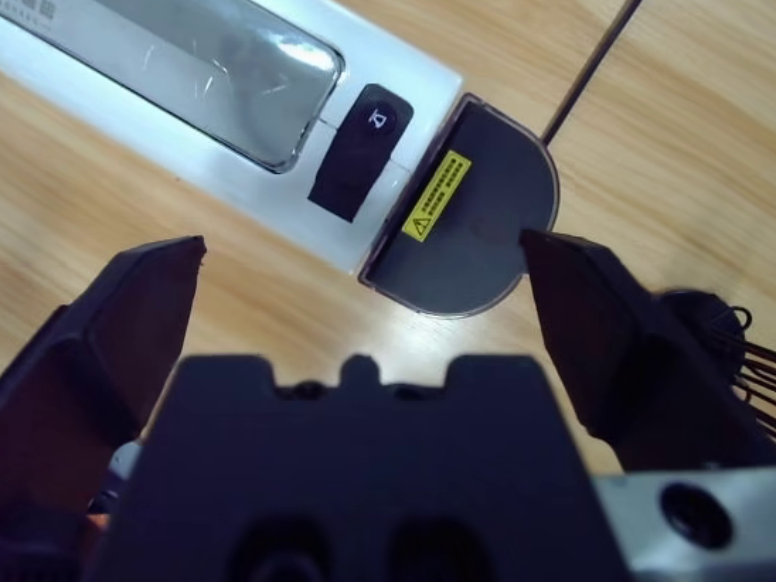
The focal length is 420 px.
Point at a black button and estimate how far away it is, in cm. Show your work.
Pixel: (371, 129)
Opposite edges: (329, 209), (392, 92)
Size in pixels = √((392 − 329)² + (209 − 92)²) = 133 px
Real size ≈ 4.8 cm
Depth = focal length × real size / size in pixels = 420 × 4.8 / 133 = 15.2 cm
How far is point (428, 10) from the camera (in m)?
0.35
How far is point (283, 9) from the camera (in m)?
0.16
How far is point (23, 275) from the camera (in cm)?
40.1
